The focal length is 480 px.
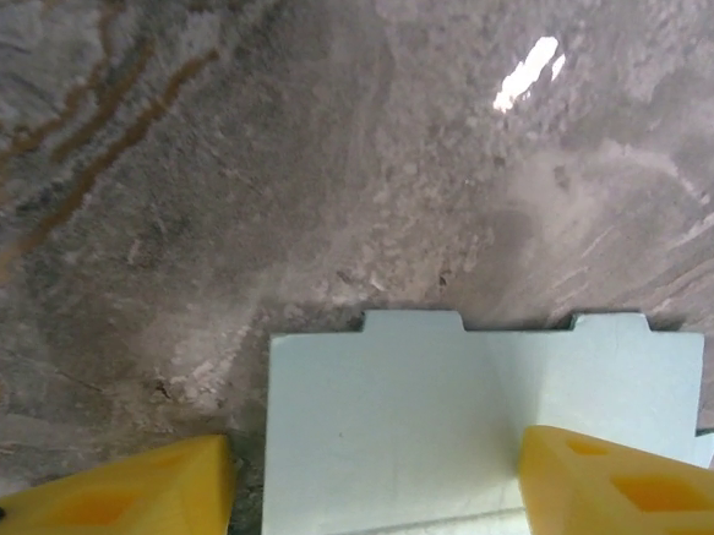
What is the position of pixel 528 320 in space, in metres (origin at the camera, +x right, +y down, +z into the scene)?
(0.035, 0.011, 0.095)

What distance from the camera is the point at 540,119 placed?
7.4cm

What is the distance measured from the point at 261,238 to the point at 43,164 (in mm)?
29

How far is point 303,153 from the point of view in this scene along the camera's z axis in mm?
68

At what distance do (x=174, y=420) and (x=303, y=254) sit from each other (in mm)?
40

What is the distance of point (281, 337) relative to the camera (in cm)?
8.2

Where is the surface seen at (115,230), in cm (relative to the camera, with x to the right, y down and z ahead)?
(-3.4, -0.5, 6.8)

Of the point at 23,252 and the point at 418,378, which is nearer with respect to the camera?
the point at 23,252

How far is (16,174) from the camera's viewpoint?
0.061 metres

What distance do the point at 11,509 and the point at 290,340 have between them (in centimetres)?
4.4

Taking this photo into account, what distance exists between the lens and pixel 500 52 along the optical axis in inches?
2.66

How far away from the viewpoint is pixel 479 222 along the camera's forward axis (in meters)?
0.081

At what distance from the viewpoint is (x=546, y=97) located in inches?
2.86

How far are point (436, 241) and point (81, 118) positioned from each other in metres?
0.054

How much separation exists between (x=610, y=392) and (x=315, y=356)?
6.6cm

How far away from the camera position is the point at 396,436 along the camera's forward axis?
0.286 feet

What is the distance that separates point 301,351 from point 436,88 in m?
0.047

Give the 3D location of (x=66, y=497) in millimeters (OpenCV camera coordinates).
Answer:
(-42, 33, 69)

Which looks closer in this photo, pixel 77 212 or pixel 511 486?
pixel 77 212

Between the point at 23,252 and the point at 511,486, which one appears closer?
the point at 23,252

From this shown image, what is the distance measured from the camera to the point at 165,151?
0.210 ft
